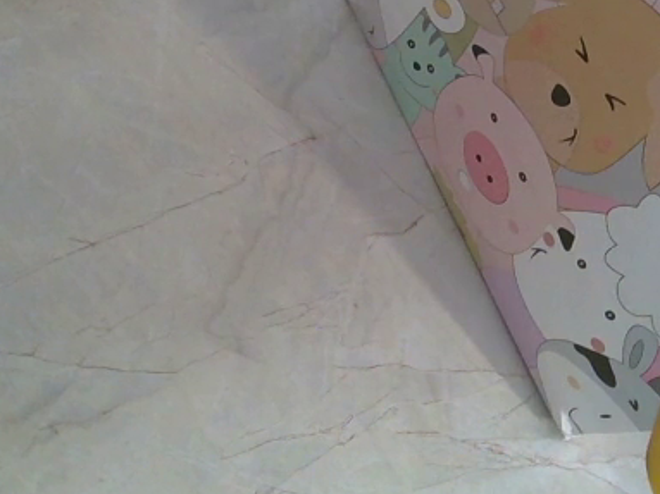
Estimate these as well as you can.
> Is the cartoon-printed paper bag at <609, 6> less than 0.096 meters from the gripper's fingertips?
no
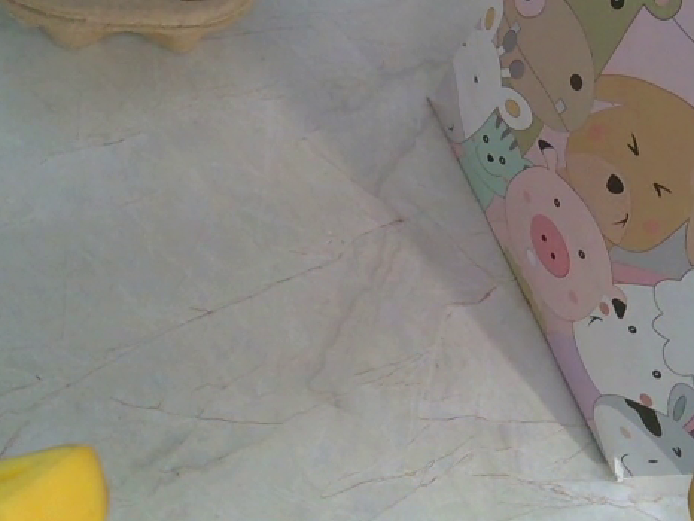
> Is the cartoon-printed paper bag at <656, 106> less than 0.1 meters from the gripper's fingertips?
no
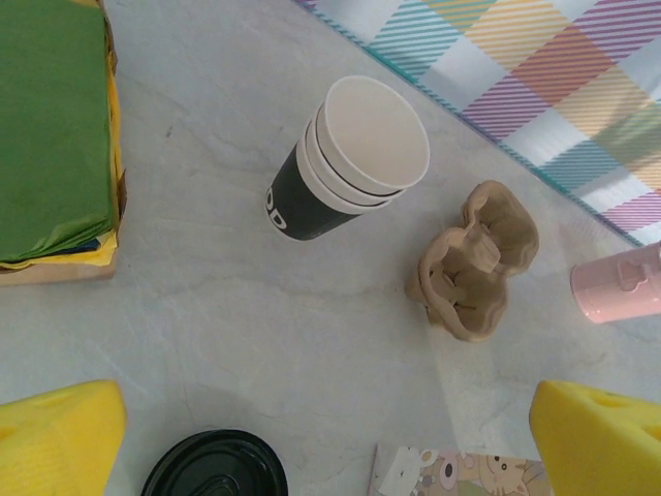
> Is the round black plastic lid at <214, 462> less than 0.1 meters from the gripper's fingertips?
no
